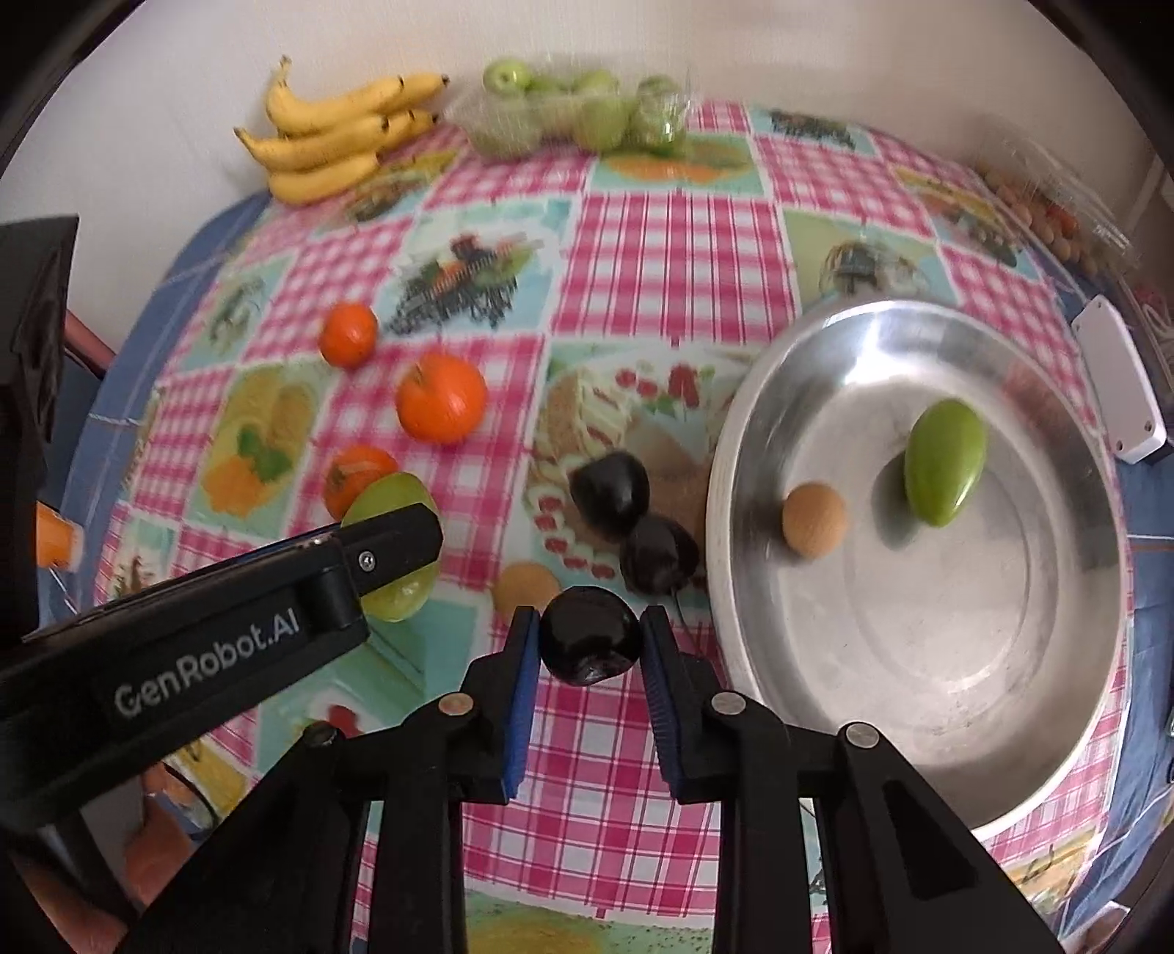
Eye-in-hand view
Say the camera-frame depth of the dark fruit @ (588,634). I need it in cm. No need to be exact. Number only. 11
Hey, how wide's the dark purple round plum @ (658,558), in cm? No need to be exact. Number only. 3
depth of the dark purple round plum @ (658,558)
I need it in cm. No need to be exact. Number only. 15
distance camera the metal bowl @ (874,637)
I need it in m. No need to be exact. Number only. 0.14
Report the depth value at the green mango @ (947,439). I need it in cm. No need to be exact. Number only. 13
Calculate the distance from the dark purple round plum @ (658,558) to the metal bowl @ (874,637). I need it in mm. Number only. 95
